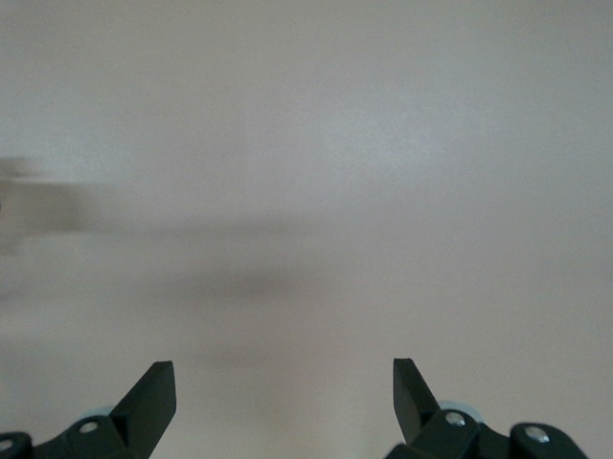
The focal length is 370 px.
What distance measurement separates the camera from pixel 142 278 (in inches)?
24.18

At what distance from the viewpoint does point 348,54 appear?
55.2cm

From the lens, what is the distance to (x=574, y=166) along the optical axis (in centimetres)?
56.8

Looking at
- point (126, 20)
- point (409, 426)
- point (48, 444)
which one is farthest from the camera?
point (126, 20)

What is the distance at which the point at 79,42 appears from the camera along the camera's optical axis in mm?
559

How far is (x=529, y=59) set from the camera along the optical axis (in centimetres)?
54.6

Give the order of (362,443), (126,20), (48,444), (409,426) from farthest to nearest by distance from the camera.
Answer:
(362,443)
(126,20)
(409,426)
(48,444)

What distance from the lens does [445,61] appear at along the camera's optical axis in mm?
550

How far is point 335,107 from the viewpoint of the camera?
22.23 inches

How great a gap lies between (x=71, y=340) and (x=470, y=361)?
68.4 centimetres

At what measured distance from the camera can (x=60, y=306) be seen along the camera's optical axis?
62.5 cm

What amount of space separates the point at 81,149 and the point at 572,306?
0.833m

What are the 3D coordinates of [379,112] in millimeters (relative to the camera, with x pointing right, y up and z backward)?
(108, 181, -564)

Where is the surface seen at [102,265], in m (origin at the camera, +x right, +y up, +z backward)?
(-0.342, -0.057, -0.612)

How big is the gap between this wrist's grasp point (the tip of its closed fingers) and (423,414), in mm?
68

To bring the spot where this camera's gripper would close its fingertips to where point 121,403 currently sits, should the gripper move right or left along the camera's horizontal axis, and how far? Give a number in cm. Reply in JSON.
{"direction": "left", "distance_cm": 4.9}

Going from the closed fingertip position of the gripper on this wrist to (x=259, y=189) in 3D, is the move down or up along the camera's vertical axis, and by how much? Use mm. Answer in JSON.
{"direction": "up", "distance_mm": 125}

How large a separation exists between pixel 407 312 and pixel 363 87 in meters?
0.365

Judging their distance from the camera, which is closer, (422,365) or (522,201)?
(522,201)

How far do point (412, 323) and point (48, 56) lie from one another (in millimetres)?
712

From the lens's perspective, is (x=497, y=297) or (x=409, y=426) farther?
(x=497, y=297)

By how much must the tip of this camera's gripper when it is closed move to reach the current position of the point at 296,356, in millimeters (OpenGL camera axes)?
(-10, -153, -465)

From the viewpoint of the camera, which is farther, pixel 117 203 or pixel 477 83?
pixel 117 203

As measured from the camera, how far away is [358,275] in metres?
0.604

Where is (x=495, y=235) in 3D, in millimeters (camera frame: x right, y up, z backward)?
(298, -8, -588)

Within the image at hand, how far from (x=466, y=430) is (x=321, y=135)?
20.27 inches

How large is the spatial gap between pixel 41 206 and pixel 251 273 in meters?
0.359
